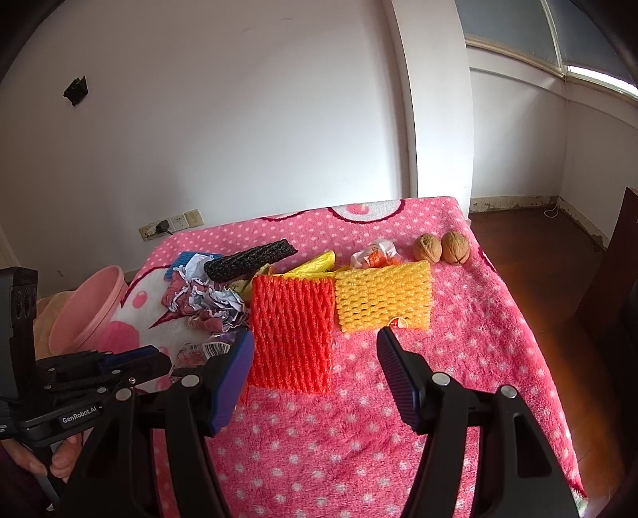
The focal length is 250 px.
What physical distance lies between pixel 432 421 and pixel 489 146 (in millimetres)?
1408

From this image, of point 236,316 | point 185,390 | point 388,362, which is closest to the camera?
point 185,390

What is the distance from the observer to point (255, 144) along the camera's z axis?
2.897 feet

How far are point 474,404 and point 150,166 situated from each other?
1292 millimetres

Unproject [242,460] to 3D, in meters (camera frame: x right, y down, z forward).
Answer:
(-0.054, 0.136, 0.132)

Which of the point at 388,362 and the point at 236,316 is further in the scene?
the point at 236,316

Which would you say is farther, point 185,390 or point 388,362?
point 388,362

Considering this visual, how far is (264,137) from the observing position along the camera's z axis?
86.7 cm

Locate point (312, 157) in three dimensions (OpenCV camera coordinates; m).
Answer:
(-0.018, -0.461, 0.934)

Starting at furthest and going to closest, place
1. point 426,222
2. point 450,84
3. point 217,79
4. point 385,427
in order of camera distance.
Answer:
point 217,79 > point 450,84 > point 426,222 > point 385,427

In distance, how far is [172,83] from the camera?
65.8 centimetres

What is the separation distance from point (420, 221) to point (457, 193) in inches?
31.34

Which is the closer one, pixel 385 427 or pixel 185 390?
pixel 185 390

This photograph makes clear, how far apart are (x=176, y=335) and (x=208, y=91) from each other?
0.96 meters

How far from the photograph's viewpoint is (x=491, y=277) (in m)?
0.20

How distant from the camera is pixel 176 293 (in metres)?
0.25

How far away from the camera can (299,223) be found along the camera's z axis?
356mm

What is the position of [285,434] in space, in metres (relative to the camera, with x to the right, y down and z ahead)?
(-0.022, 0.117, 0.146)

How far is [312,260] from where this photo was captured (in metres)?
0.25

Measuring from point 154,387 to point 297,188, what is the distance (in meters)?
0.96

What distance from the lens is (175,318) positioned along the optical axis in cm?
26.1

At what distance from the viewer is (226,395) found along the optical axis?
0.08 meters

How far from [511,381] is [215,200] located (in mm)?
1169
